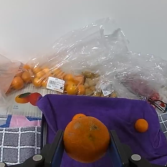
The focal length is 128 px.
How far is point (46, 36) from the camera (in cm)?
35.0
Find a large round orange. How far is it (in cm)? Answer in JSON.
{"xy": [86, 139], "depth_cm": 9.5}
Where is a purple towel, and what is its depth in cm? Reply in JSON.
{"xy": [109, 106], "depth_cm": 36.8}
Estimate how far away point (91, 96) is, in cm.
35.1
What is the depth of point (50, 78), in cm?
36.6
